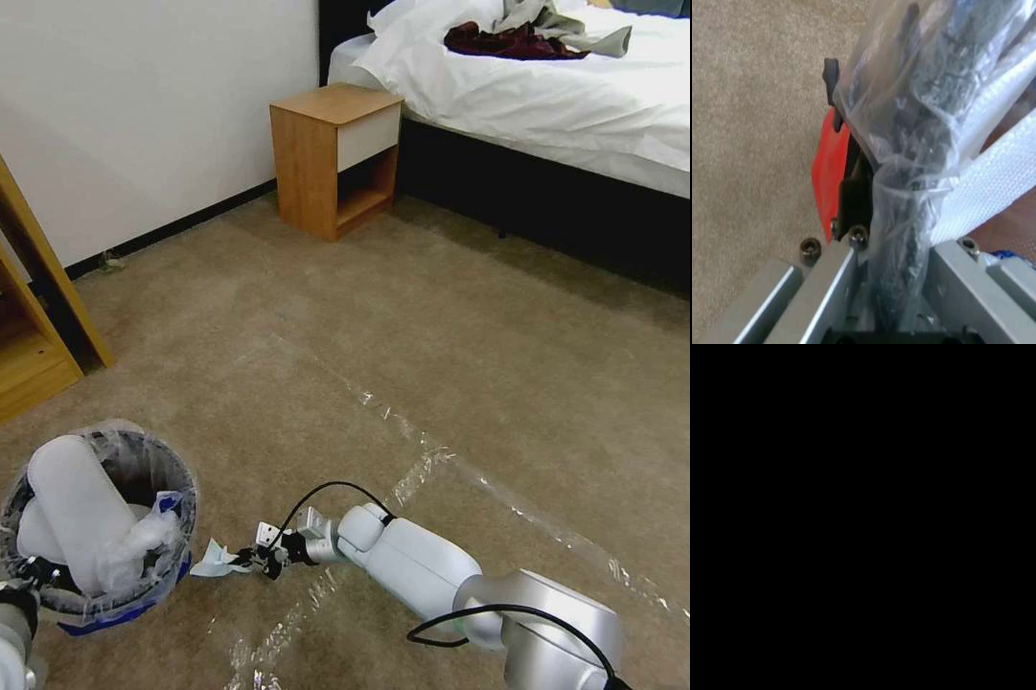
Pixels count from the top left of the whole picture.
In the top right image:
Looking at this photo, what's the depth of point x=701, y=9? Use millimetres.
392 mm.
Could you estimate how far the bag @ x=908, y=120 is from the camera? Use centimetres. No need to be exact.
9 cm.
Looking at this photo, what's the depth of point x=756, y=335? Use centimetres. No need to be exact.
6 cm.
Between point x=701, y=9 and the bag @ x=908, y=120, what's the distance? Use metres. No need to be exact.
0.46 m.
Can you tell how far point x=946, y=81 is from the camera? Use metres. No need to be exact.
0.08 m.
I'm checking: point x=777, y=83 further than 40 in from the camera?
No.
